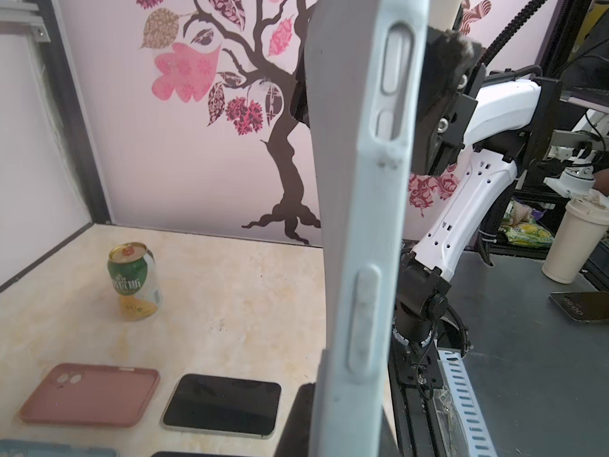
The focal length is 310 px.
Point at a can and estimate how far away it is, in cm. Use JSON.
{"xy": [133, 281], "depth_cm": 49.8}
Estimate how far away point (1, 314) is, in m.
0.521
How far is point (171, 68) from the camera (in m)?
0.682
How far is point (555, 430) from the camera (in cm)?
44.2
